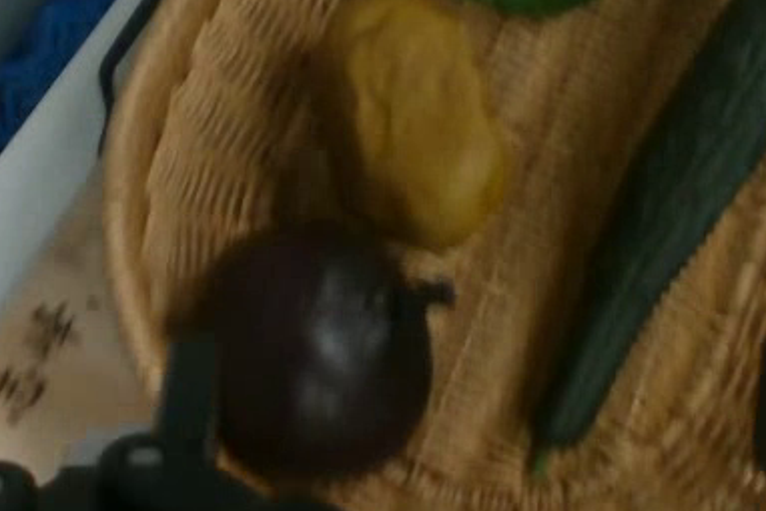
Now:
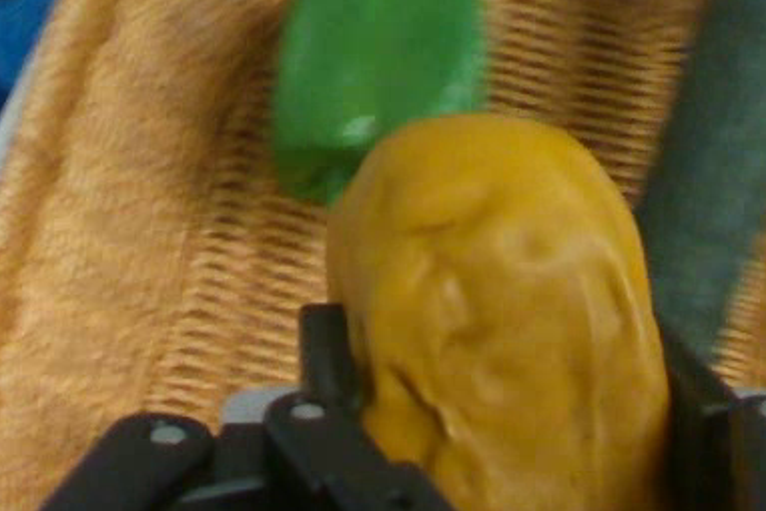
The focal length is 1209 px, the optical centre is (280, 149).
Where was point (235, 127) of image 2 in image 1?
out of view
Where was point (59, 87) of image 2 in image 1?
out of view
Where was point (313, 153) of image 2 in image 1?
out of view
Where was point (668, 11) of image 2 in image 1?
out of view
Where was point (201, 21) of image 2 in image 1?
out of view
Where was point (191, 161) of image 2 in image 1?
out of view
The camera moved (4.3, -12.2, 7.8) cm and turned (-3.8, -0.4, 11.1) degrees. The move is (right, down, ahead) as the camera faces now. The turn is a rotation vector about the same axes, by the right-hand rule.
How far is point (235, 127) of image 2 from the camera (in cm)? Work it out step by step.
Match in image 1: out of view, so can't triangulate
Depth ≈ 40.6 cm
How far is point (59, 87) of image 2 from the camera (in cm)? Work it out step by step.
Match in image 1: out of view, so can't triangulate
Depth ≈ 34.6 cm
